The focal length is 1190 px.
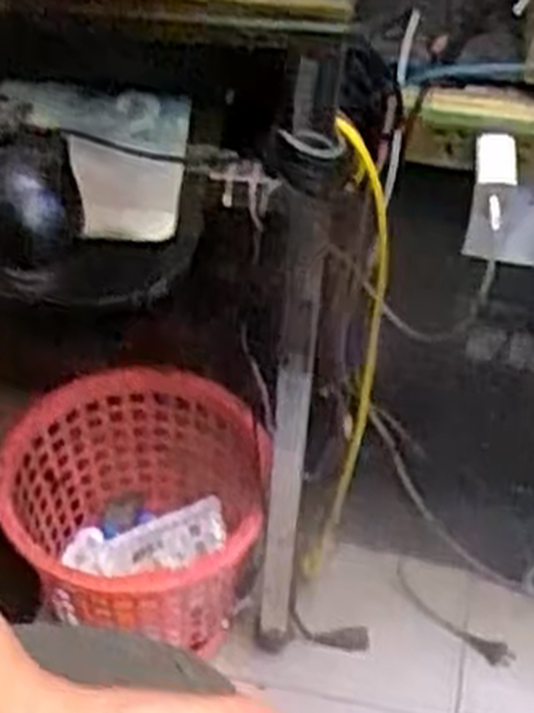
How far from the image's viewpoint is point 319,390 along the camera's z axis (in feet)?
3.738

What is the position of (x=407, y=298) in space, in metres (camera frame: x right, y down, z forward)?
(0.128, -0.052, 1.106)

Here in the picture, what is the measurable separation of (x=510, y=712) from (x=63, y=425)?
55.3cm

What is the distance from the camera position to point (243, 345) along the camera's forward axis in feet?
3.713

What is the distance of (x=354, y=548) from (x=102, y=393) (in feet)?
1.137

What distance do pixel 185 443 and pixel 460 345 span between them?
0.313 metres

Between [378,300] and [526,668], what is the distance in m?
0.506

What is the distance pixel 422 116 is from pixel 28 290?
333 mm

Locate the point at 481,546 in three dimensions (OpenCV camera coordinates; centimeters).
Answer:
(23.0, 20.5, 129.1)

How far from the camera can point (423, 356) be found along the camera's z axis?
1.158 m

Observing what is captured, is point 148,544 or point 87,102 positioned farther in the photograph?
point 148,544

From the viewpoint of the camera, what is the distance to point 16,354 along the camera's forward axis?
1263mm

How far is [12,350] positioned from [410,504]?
1.511 ft

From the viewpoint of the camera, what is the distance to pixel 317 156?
79.1 centimetres

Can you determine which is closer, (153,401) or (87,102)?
(87,102)

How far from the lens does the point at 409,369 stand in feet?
3.862

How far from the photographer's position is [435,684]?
4.137 feet

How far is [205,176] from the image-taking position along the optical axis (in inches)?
31.43

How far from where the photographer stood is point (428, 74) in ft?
2.859

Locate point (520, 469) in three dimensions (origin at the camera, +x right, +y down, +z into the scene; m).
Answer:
(0.254, 0.115, 1.218)
